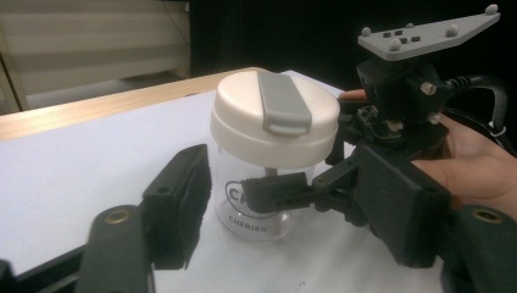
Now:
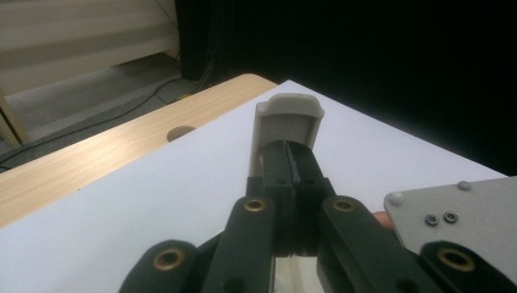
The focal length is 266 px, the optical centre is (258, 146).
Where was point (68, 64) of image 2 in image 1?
[85, 71]
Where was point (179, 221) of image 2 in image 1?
[194, 140]
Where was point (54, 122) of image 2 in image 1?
hidden
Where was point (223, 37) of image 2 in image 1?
[230, 55]
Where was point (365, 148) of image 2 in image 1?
hidden
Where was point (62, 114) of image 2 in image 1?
hidden
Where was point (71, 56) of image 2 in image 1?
[88, 64]
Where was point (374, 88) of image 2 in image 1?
hidden
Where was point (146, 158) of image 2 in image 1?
[166, 103]
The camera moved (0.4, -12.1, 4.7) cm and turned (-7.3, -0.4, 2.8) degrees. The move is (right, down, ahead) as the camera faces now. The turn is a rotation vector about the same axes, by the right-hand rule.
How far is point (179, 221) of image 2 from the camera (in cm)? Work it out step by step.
Match in image 1: (194, 140)
Lens distortion: small
With the camera's turn undone = (194, 140) rotated by (7.3, 0.4, -2.8) degrees = (194, 109)
Parallax in y = 109 − 221 = -112 px
Pixels from centre = 109 − 146 = -37 px
Depth = (focal length × move down − pixels from centre × move ahead) ÷ parallax = (266 × (-12.1) − (-37) × 4.7) ÷ (-112) = (-3218.6 − (-173.9)) ÷ (-112) = -3044.7 ÷ (-112) = 27.2 cm
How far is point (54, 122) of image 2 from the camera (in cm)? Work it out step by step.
Match in image 1: hidden, so can't triangulate
Depth by eye ≈ 140.3 cm
